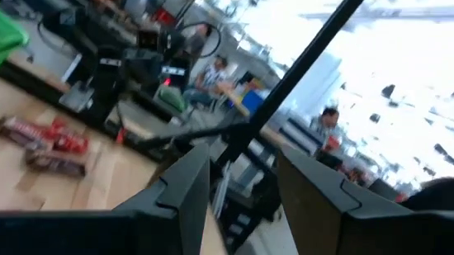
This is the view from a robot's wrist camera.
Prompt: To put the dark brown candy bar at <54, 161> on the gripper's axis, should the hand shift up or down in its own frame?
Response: Down

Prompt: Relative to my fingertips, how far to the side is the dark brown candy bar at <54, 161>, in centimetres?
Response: 27.6 cm to the left

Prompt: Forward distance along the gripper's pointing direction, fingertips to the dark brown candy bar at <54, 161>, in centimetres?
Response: Approx. 27.4 cm

